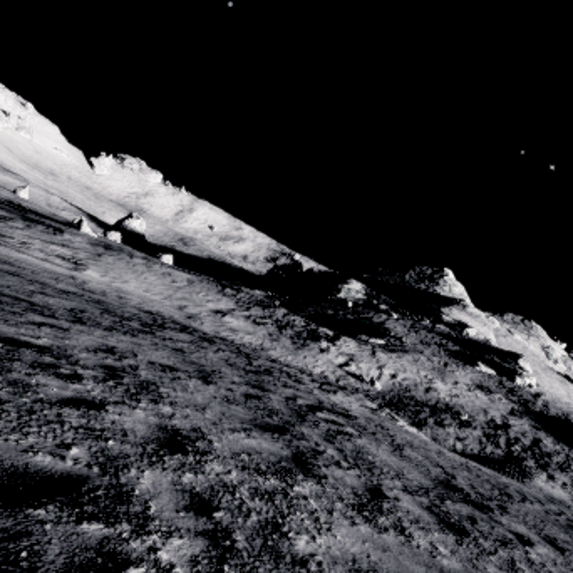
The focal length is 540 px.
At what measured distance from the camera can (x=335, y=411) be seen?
47.4ft

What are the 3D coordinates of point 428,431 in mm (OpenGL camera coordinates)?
(6285, -6580, -24307)

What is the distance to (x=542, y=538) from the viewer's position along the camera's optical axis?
30.7 feet

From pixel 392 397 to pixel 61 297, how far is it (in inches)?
778

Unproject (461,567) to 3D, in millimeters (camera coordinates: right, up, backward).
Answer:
(1772, -2880, -5496)

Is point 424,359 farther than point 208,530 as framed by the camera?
Yes

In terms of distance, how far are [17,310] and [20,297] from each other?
6.20 ft

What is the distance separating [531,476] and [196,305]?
17549 millimetres

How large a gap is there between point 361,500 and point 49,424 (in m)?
3.87

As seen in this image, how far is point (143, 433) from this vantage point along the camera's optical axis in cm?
519

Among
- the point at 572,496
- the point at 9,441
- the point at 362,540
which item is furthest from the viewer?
the point at 572,496

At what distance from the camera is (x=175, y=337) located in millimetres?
15482

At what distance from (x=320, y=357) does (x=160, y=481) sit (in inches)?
1020

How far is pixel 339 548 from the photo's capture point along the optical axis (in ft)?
14.4

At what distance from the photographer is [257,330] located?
29.7m

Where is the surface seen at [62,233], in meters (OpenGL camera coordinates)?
(-14.04, 3.21, -32.78)

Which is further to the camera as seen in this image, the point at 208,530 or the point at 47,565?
the point at 208,530

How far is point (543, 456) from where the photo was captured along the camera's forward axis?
88.7 feet

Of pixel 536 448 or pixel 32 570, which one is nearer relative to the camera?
pixel 32 570

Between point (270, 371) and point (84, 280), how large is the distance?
9.36 meters

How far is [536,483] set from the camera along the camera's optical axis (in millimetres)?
20458

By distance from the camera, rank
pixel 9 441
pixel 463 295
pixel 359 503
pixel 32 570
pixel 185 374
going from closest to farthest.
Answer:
1. pixel 32 570
2. pixel 9 441
3. pixel 359 503
4. pixel 185 374
5. pixel 463 295

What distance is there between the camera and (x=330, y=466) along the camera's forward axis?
7593 mm
